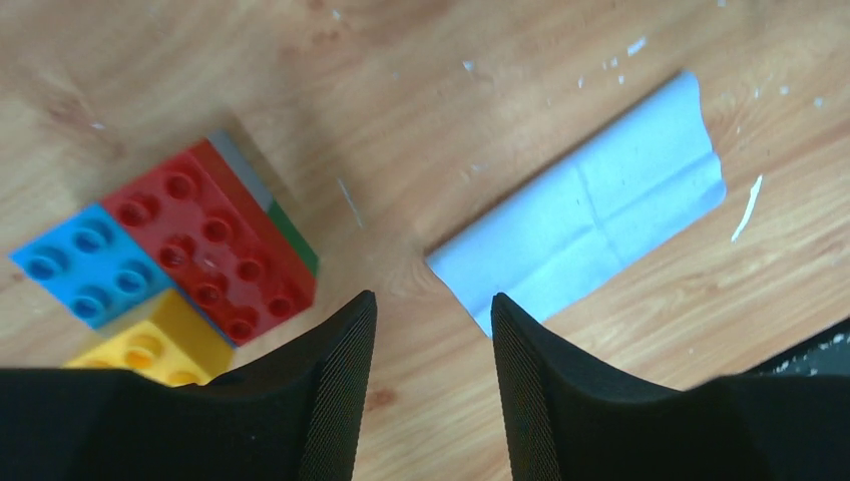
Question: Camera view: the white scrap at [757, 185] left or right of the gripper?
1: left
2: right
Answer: 2: right

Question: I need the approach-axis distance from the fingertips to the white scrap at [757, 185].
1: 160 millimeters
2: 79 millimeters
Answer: 2: 79 millimeters

